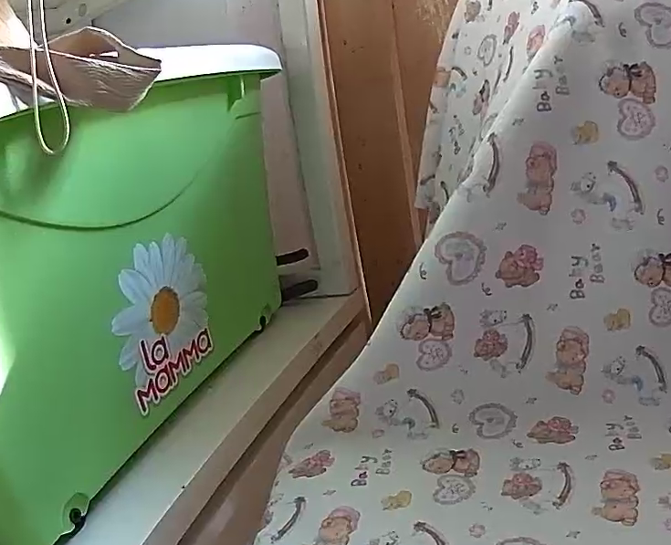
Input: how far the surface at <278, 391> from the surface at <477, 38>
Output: approx. 0.368 m
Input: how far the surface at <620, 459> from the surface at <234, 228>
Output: approx. 0.366 m
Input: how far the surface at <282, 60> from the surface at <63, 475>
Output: approx. 0.426 m
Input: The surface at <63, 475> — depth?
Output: approx. 0.311 m
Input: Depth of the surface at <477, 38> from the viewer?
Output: approx. 0.496 m
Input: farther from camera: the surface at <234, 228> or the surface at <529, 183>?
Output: the surface at <234, 228>
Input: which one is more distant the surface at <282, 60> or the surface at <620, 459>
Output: the surface at <282, 60>
